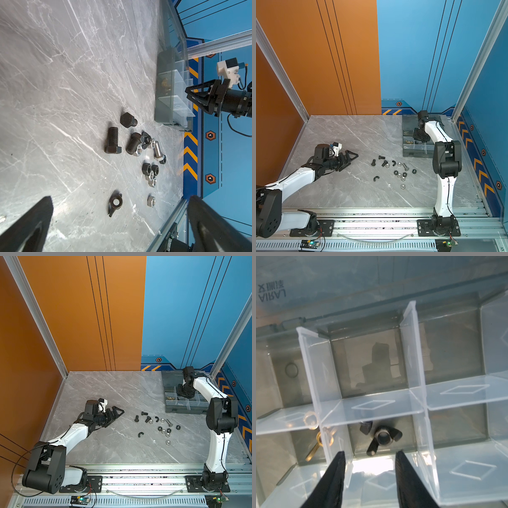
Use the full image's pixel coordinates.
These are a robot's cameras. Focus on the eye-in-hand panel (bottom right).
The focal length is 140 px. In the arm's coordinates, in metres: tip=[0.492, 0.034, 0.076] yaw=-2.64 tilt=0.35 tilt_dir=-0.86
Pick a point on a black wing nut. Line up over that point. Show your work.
Black wing nut: pixel (382, 438)
Where the gripper would land: (376, 422)
Error right in the image ≈ 0.007 m
Error up in the image ≈ -0.014 m
Image right, in the arm's axes = (cos(yaw), sin(yaw)) = (cos(-2.64), sin(-2.64)) = (-0.877, -0.481)
Image up, in the arm's axes = (-sin(yaw), cos(yaw)) = (0.481, -0.877)
Move = error right · image right + error up · image up = 0.007 · (-0.877, -0.481) + (-0.014) · (0.481, -0.877) = (-0.013, 0.009) m
Target = tip + move = (0.492, 0.034) + (-0.013, 0.009) = (0.479, 0.043) m
Length of the move = √((-0.013)² + 0.009²) = 0.016 m
Lined up before the move (within 0.02 m)? 0.016 < 0.02, so yes
